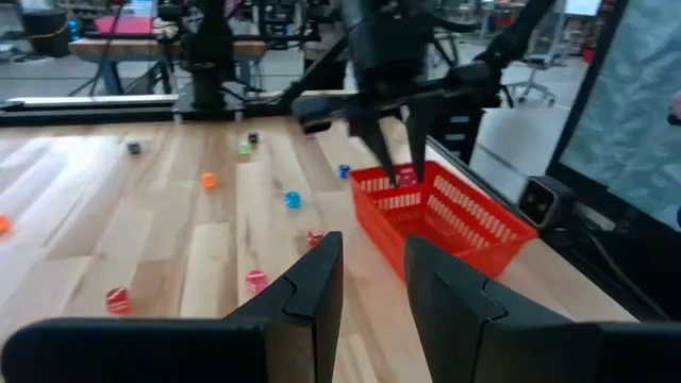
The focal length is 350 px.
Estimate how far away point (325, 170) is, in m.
0.491
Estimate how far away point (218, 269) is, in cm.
31.2
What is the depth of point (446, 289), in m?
0.073
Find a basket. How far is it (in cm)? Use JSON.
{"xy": [438, 211], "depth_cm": 39.0}
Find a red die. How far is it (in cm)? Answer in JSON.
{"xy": [117, 296], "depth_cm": 26.8}
